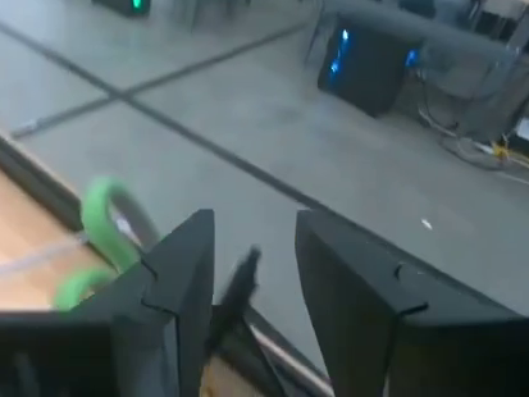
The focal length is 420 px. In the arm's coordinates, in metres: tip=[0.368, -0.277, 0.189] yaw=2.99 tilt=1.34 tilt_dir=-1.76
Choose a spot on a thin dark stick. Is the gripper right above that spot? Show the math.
Thin dark stick: at (238, 284)
Going straight down, the gripper lands: below the picture
Offset right in the picture ≈ 0.015 m
Offset up in the picture ≈ 0.052 m
Picture right, in the arm's axes = (cos(yaw), sin(yaw)) = (cos(2.99), sin(2.99)) = (-0.989, 0.151)
Picture up, in the arm's axes = (-sin(yaw), cos(yaw)) = (-0.151, -0.989)
Move = offset right · picture right + offset up · picture up = 0.015 · (-0.989, 0.151) + 0.052 · (-0.151, -0.989) = (-0.023, -0.049) m
New position = tip + move = (0.368, -0.277) + (-0.023, -0.049) = (0.345, -0.326) m
Length of the move = √((-0.023)² + (-0.049)²) = 0.054 m
Lined up (within 0.02 m)? 0.054 ≥ 0.02, so no
